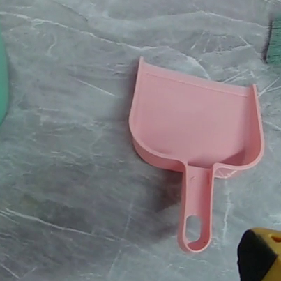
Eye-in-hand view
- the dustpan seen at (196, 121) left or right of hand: right
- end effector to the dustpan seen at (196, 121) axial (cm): 20
